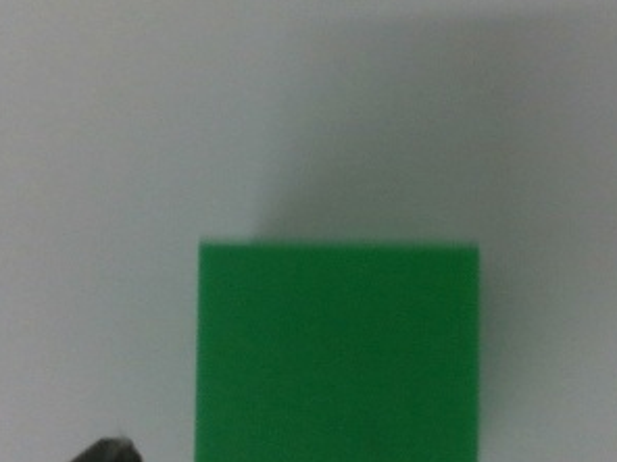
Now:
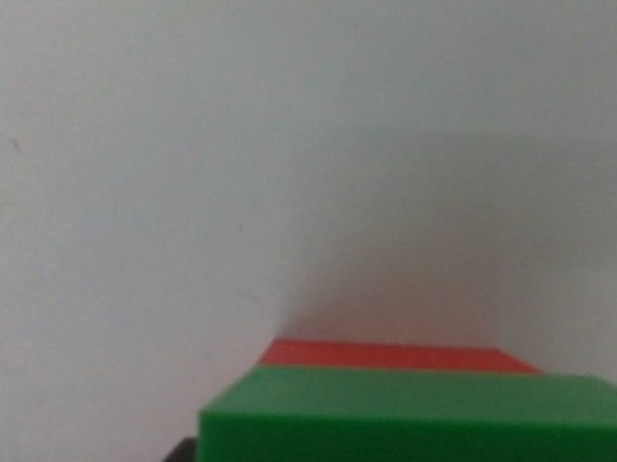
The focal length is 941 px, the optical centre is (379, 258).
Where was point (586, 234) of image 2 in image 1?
out of view
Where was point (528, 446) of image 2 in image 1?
moved
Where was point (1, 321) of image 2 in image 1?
out of view
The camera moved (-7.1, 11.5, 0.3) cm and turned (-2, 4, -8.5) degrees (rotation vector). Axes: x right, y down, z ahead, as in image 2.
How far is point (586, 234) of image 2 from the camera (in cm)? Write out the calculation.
Same point in image 1: out of view, so can't triangulate
Depth ≈ 20.4 cm
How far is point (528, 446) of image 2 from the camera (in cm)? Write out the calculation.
Same point in image 1: it moved, so can't triangulate
Depth ≈ 9.7 cm
